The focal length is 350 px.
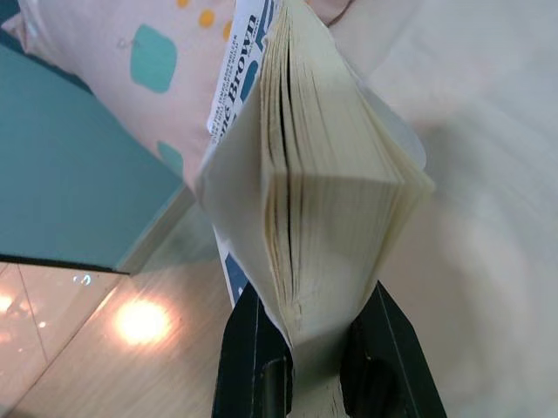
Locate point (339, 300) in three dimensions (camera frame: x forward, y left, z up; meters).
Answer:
(0.067, -0.011, -0.018)

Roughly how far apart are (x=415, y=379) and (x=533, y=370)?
0.591 ft

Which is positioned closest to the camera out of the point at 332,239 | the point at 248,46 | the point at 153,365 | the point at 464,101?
the point at 332,239

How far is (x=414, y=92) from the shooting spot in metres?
0.294

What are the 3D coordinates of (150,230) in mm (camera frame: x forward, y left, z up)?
(1011, 369, -77)

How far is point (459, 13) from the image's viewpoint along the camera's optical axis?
30.2 cm

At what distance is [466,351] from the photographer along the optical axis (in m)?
0.208

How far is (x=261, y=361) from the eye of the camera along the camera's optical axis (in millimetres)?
62

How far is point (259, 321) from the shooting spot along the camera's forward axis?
6.9 centimetres

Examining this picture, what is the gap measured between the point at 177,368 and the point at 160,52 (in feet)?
2.678

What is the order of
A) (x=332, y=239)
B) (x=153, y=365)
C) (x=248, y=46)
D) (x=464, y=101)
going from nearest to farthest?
(x=332, y=239) → (x=248, y=46) → (x=464, y=101) → (x=153, y=365)

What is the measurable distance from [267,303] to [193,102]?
1.027 ft

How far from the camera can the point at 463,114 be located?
0.867 feet

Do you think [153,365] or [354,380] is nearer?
[354,380]

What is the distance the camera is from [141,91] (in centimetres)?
34.8

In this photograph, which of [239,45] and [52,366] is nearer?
[239,45]

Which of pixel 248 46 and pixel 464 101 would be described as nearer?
pixel 248 46

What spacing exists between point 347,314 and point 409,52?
12.09 inches

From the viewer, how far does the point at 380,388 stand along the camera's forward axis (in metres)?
0.066

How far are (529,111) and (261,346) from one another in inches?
10.35

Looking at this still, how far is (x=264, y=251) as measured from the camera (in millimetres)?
63

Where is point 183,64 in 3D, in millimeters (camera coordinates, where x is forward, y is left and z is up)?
(334, 91, 132)

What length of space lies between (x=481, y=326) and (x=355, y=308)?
0.597 ft
